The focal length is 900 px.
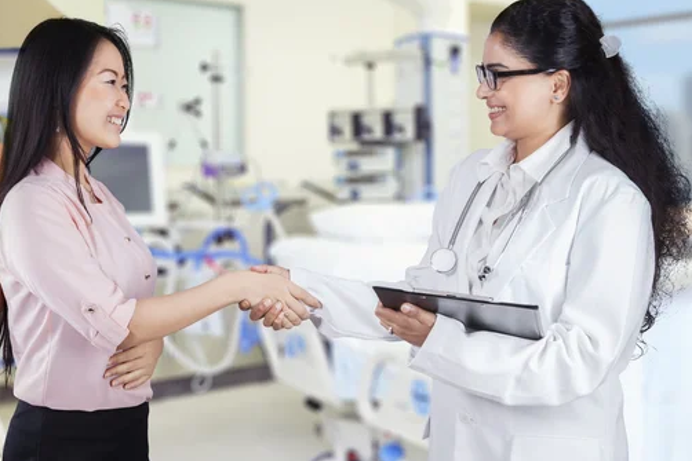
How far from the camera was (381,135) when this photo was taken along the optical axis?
15.9ft

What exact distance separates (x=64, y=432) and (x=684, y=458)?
1660 mm

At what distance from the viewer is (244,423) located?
4.45 metres

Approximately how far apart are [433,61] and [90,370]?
3937 millimetres

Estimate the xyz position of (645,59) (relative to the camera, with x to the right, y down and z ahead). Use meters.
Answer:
(1.84, -1.05, 5.54)

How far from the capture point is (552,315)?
1348mm

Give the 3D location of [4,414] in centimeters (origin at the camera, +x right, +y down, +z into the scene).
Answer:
(-81, 44, 211)

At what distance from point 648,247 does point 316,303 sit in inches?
23.1

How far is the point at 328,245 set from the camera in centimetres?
328

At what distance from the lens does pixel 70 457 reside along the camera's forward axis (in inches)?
49.8

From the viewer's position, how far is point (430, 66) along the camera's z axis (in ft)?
16.3

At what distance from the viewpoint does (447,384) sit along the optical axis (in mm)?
1446

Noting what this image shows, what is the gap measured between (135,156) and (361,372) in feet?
6.01

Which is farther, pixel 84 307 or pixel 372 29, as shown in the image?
pixel 372 29

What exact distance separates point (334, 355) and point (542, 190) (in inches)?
80.7

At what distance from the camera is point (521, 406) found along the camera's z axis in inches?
53.5

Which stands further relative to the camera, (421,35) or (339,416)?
(421,35)

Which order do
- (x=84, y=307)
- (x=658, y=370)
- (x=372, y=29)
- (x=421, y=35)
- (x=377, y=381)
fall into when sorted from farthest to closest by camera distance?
(x=372, y=29)
(x=421, y=35)
(x=377, y=381)
(x=658, y=370)
(x=84, y=307)

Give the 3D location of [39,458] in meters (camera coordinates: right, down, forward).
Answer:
(-0.43, 0.32, 1.25)

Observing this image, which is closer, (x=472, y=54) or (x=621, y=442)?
(x=621, y=442)

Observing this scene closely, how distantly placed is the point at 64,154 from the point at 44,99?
10cm

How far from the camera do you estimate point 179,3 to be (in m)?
5.27

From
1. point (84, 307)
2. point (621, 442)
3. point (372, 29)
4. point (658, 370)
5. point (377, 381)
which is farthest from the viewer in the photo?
point (372, 29)
